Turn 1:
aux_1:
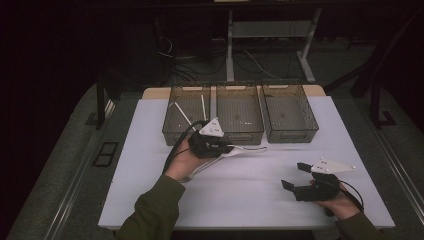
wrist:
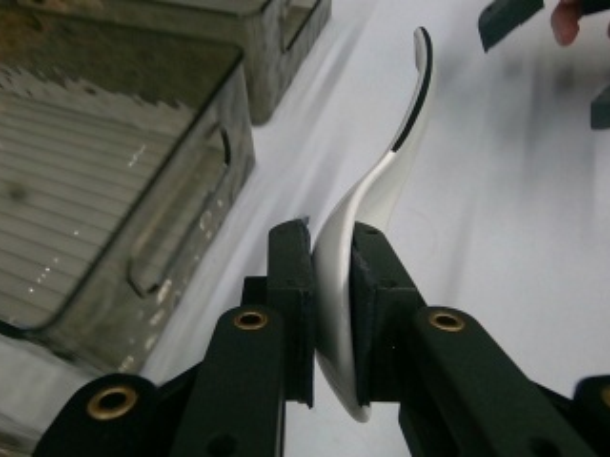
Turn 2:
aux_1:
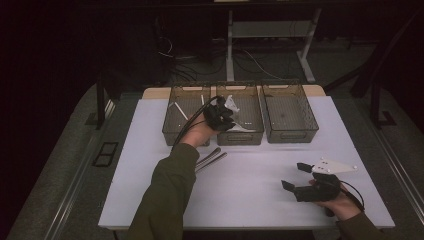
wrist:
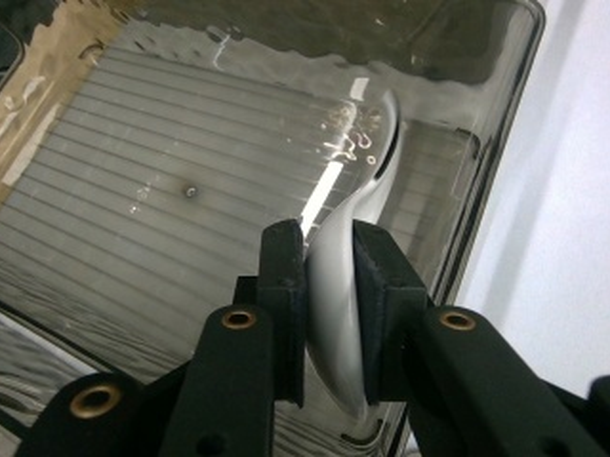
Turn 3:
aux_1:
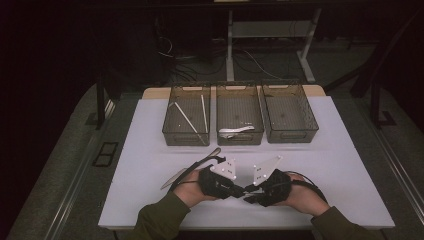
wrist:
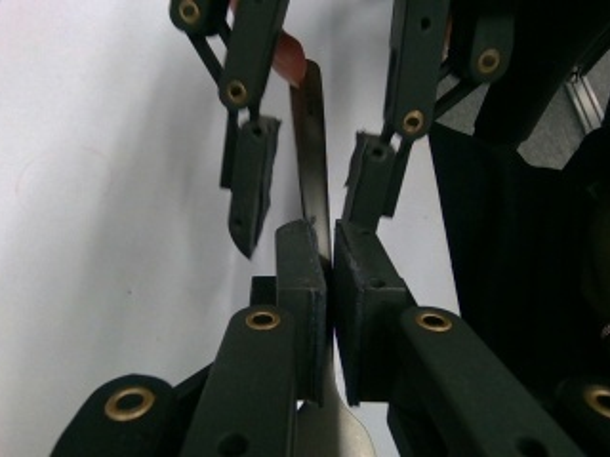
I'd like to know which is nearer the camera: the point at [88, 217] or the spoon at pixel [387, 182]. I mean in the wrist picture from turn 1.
spoon at pixel [387, 182]

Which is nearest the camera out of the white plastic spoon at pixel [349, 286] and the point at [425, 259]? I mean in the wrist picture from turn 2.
white plastic spoon at pixel [349, 286]

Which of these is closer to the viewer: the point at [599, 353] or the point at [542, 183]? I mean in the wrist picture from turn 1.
point at [599, 353]

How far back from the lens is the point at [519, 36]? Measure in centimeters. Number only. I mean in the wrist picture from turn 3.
34.2

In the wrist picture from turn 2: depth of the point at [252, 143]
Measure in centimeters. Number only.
21.9

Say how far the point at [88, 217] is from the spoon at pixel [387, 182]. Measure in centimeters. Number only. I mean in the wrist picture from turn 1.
18.7

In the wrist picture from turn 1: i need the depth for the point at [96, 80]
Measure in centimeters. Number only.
25.4

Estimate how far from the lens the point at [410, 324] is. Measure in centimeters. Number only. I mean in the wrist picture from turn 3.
7.1

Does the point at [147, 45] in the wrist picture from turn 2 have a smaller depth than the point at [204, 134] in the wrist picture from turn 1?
Nope.

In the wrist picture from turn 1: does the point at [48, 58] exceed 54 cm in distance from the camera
Nope.

